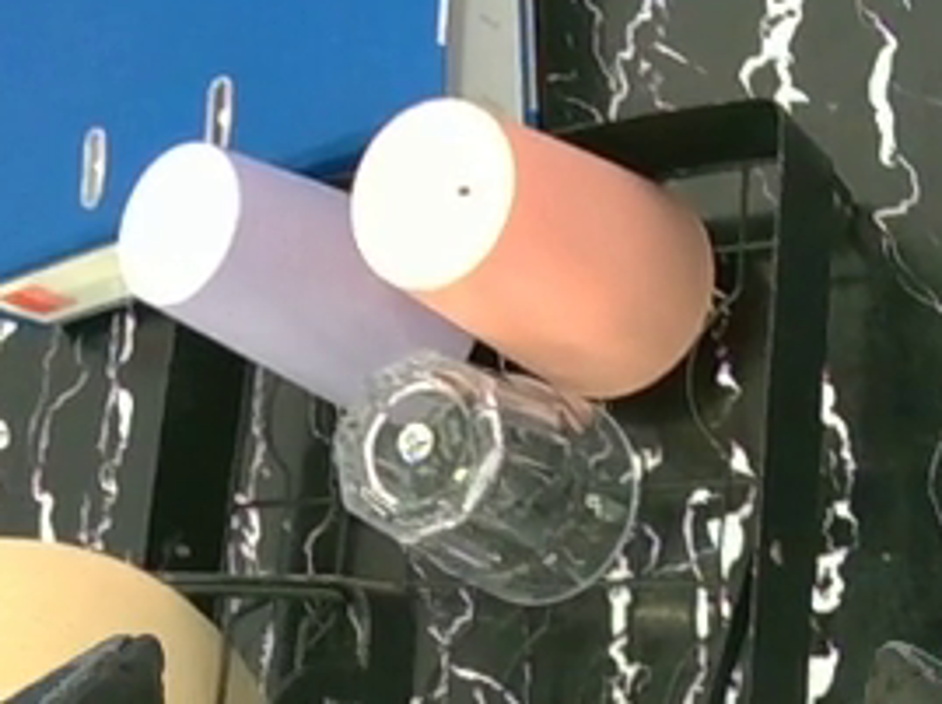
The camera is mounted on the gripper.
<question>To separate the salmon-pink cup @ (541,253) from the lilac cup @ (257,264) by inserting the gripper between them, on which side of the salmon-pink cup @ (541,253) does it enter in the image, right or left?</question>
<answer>left</answer>
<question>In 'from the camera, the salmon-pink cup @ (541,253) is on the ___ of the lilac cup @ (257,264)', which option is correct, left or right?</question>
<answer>right</answer>
